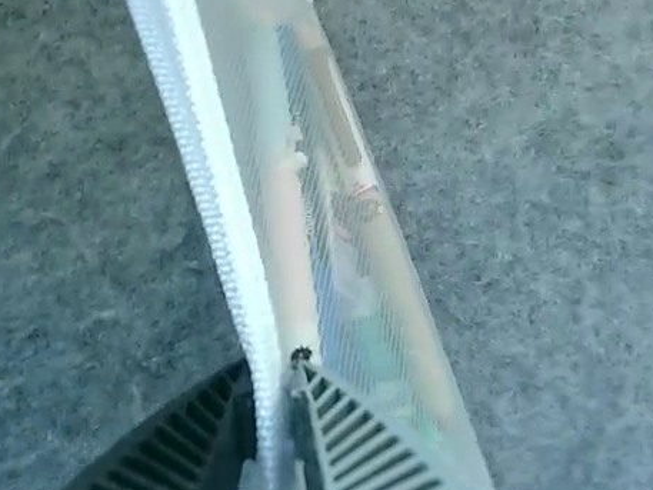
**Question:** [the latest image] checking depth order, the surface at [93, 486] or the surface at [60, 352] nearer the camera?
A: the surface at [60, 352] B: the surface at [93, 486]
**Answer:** B

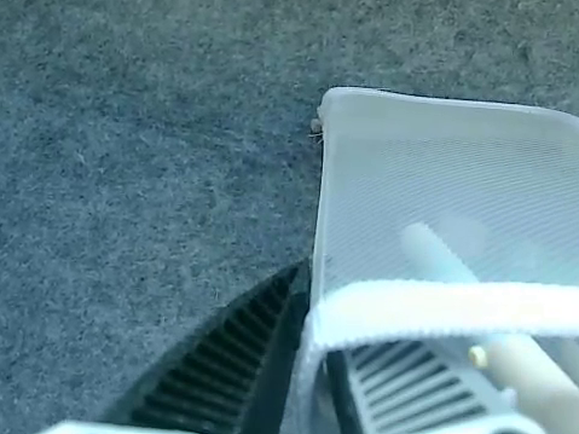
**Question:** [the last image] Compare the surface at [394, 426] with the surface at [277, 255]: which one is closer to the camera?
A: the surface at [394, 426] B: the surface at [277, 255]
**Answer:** A

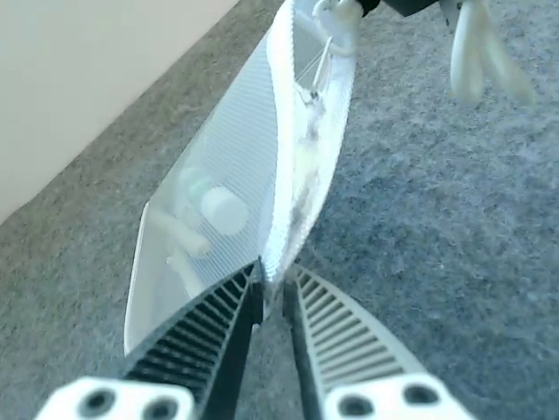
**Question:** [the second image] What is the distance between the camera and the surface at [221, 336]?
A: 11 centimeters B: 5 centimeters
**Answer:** A

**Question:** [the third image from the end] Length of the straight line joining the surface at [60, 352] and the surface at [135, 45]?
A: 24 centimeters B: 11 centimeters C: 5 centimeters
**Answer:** B

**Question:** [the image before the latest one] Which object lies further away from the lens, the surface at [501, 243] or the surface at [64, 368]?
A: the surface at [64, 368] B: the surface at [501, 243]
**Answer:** A

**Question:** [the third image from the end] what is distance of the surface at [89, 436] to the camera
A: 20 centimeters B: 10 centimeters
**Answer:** A

